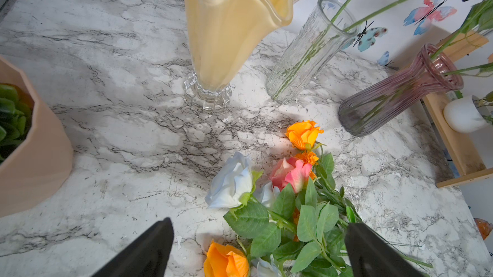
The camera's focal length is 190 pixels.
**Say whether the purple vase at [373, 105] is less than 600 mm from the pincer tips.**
Yes.

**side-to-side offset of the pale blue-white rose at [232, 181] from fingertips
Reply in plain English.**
The lateral shift required before the jaws line up with the pale blue-white rose at [232, 181] is 30 mm to the left.

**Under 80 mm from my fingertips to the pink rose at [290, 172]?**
No.

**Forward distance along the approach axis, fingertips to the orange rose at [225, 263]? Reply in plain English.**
The forward offset of the orange rose at [225, 263] from the gripper's fingertips along the gripper's axis is 73 mm.

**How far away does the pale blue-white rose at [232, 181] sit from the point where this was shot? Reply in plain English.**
The z-distance from the camera to the pale blue-white rose at [232, 181] is 216 mm.

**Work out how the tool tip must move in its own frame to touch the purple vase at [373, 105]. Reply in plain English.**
In the end effector's own frame, reaching the purple vase at [373, 105] takes a move of 250 mm to the right, 61 mm down and 317 mm forward.

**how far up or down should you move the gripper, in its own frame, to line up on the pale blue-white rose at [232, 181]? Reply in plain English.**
In the tool frame, the vertical correction needed to align with the pale blue-white rose at [232, 181] is 64 mm down.

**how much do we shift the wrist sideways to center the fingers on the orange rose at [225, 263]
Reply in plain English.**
In the left-right direction, the orange rose at [225, 263] is displaced from the claw by 41 mm to the left.

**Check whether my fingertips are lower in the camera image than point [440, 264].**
No.

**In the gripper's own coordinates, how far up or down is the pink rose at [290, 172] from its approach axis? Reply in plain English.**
The gripper's vertical error to the pink rose at [290, 172], expressed in its own frame, is 102 mm down.

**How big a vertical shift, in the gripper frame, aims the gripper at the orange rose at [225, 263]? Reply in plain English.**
Aligning the fingers with the orange rose at [225, 263], as seen in the wrist camera, takes a vertical move of 162 mm down.

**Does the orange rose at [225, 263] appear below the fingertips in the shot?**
Yes.

